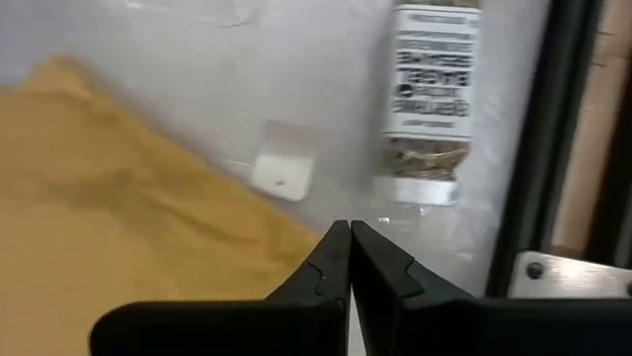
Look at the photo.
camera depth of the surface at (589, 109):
0.194 meters
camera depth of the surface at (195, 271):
0.192 meters
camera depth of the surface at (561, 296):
0.181 meters
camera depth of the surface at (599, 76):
0.194 meters
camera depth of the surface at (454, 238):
0.199 meters
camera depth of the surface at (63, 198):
0.191 meters
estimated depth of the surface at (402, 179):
0.195 meters
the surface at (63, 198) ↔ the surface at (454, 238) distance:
0.240 meters
